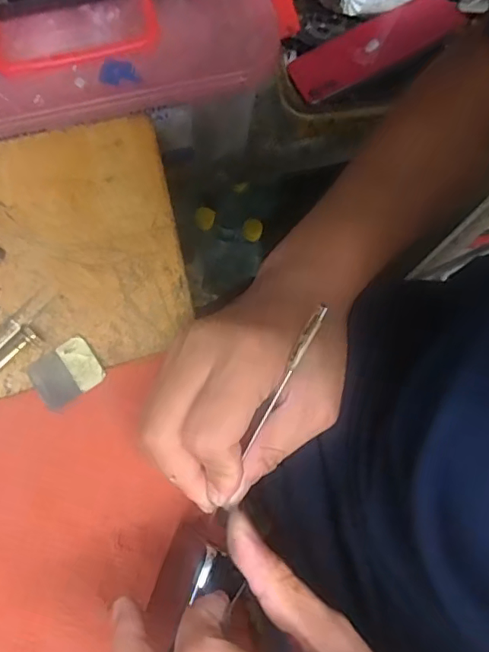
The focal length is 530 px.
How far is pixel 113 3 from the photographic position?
415 mm

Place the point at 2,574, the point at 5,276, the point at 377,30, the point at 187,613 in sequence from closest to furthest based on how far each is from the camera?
the point at 187,613
the point at 2,574
the point at 5,276
the point at 377,30

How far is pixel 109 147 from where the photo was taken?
35.6 cm

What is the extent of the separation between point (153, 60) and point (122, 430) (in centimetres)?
28.8

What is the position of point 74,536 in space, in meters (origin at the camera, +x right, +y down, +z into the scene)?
(-0.096, 0.119, 0.283)

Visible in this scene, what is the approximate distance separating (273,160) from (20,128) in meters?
0.258

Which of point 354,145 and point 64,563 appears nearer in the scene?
point 64,563

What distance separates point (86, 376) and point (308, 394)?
13.3 cm

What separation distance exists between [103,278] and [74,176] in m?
0.076

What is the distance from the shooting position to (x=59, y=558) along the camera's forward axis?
27.8cm

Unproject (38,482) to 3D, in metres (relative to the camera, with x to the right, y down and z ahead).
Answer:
(-0.119, 0.091, 0.290)

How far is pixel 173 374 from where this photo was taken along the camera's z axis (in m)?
0.239

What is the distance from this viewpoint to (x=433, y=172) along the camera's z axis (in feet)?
1.140

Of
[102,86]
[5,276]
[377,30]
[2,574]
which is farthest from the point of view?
[377,30]

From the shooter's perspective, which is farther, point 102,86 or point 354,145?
point 354,145

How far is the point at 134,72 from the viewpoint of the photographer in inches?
16.31

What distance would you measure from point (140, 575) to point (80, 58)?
1.222 ft

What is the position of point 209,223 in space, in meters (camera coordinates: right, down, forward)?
(-0.056, -0.150, 0.794)

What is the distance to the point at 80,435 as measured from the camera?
0.300 meters

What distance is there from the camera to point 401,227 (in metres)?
0.323

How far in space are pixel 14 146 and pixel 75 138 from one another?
0.042 meters

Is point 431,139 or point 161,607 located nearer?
point 161,607

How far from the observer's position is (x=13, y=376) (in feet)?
1.010
